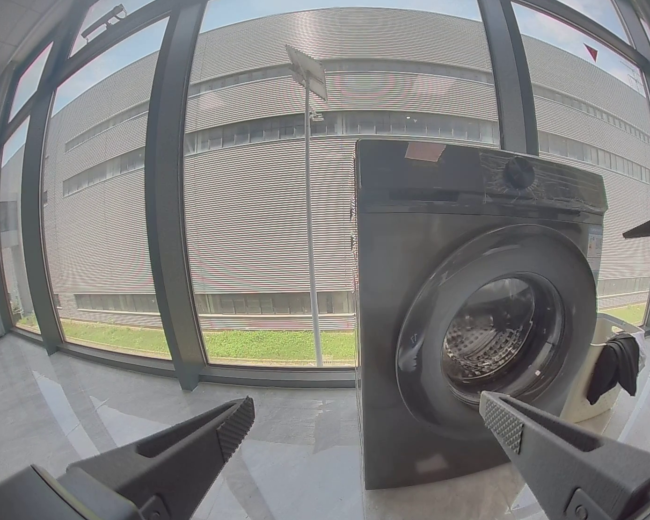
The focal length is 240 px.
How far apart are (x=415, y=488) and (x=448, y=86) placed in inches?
57.17

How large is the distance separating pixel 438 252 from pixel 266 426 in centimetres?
86.2

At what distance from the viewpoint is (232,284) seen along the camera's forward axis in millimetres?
1074

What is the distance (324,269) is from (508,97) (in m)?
1.08

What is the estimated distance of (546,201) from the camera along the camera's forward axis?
13.58 inches

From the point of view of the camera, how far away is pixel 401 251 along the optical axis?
1.280 feet

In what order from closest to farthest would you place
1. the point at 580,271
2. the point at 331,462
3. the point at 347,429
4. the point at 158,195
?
the point at 580,271 < the point at 331,462 < the point at 347,429 < the point at 158,195

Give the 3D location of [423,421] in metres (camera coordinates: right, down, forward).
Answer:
(0.201, 0.345, 0.427)

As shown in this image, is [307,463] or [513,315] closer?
[513,315]

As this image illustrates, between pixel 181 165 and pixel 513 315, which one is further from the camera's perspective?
pixel 181 165

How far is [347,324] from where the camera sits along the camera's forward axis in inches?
40.52

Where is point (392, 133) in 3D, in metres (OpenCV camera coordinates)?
(0.257, -0.510, 0.889)

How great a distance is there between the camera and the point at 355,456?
624mm

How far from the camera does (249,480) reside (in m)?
0.56

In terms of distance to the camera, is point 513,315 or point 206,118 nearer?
point 513,315

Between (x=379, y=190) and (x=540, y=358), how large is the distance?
0.53 meters

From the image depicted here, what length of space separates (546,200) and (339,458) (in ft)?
2.90

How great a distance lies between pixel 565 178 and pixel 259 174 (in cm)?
101.3

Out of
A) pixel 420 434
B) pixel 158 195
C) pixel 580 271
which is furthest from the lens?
pixel 158 195

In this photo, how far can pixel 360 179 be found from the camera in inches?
14.80

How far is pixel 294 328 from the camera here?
3.513 feet

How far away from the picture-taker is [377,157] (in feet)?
1.22

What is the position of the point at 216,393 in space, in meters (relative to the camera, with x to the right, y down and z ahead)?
(-0.515, 0.598, 0.993)
